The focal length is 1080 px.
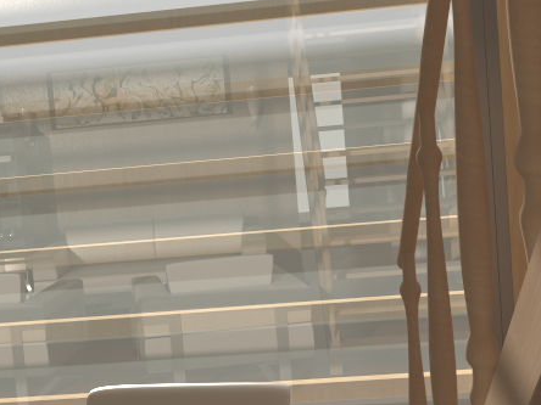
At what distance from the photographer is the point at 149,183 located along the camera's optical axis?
4.34 meters

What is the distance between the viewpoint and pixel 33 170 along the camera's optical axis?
4326 mm

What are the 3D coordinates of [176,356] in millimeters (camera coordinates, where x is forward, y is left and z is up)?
(4399, 385, -634)

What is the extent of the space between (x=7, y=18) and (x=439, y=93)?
173 centimetres

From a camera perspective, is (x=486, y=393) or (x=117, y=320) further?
(x=117, y=320)

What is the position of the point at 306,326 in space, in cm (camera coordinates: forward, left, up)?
(440, -14, -50)

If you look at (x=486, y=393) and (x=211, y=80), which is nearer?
(x=486, y=393)

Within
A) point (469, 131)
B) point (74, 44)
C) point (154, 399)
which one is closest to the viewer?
point (469, 131)

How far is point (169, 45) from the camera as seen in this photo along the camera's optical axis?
4296 mm

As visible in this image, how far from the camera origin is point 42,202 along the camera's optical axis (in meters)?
4.34

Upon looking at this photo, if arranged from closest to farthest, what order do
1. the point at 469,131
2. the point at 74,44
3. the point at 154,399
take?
the point at 469,131 < the point at 154,399 < the point at 74,44

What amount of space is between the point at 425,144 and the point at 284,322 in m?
2.27

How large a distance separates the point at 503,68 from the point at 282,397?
1.95 metres

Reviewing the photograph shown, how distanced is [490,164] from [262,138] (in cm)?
89

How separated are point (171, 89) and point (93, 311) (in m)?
0.96

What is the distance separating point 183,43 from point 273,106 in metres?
0.44

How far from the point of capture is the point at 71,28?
429 cm

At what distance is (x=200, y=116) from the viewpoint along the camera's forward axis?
432 cm

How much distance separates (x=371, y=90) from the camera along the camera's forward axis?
4.32 metres

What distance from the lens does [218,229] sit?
14.3 ft

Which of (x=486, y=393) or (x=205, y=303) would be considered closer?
(x=486, y=393)

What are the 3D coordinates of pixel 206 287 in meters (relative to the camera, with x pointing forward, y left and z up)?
(4.38, 0.26, -0.35)

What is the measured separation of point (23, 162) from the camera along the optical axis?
4.32m
